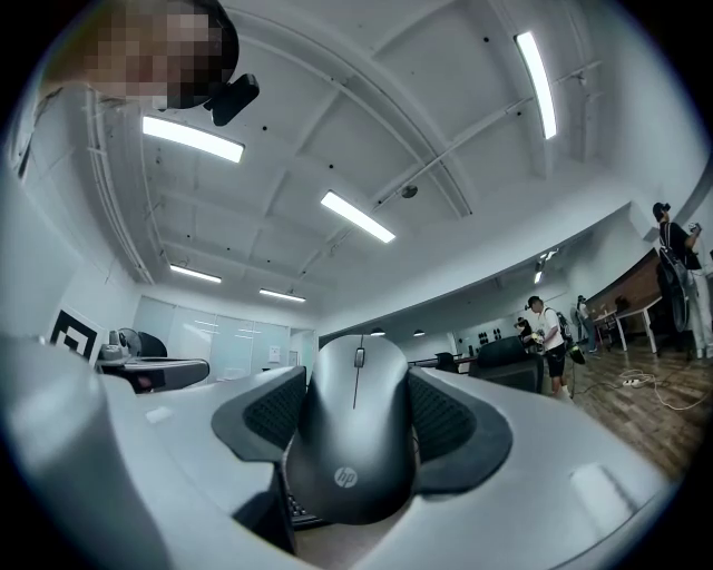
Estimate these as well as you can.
depth to the surface at (377, 246) (feet): 13.6
depth to the surface at (446, 327) (feet): 17.3
depth to the surface at (511, 294) (feet): 13.6
depth to the surface at (305, 282) (feet): 16.6
depth to the surface at (371, 156) (feet): 6.9
depth to the surface at (506, 294) (feet): 14.1
sensor-to-surface at (488, 214) distance (feet): 8.2
range the surface at (377, 246) to the surface at (371, 156) (feet): 7.4
